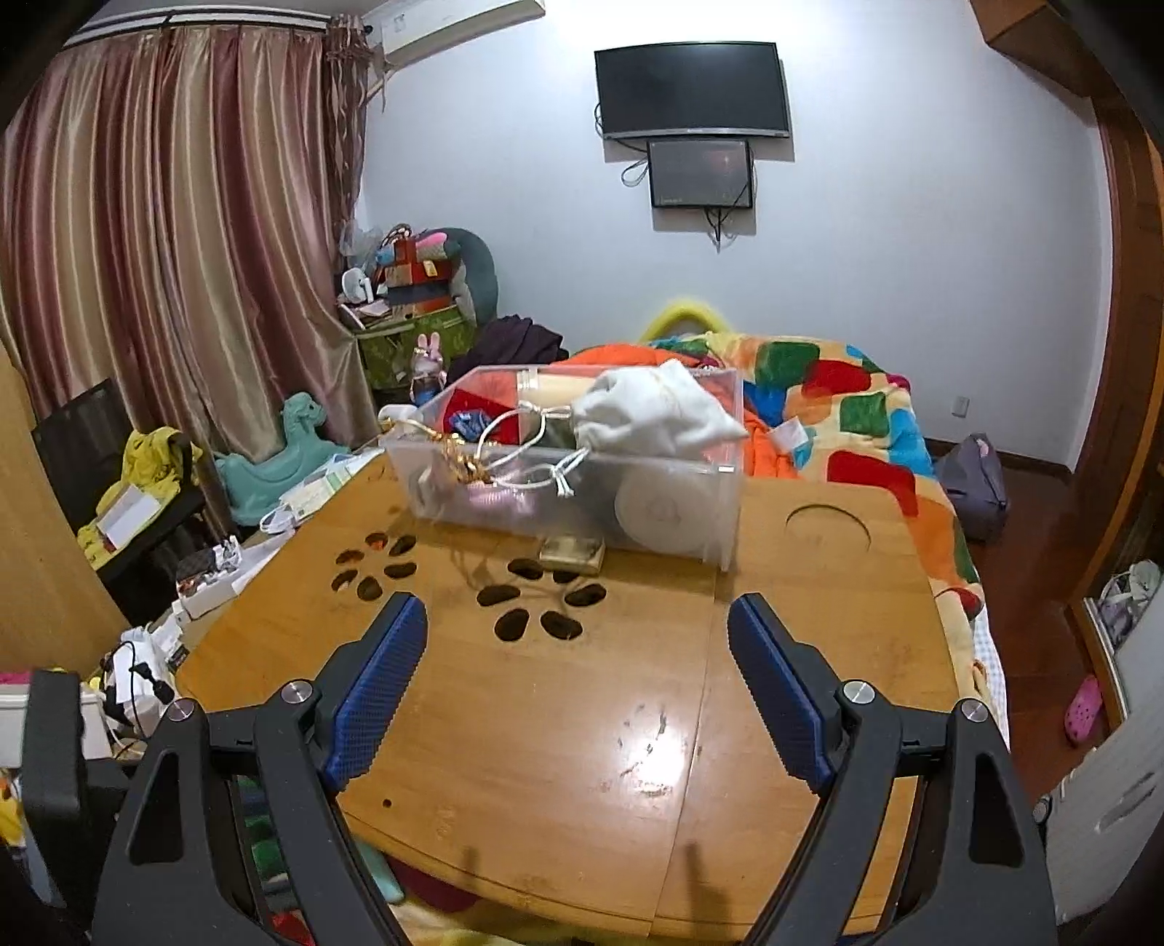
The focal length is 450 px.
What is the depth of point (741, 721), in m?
0.189
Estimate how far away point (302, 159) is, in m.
1.373
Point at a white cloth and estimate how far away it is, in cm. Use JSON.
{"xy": [640, 412], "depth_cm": 25.0}
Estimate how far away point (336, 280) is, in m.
1.786
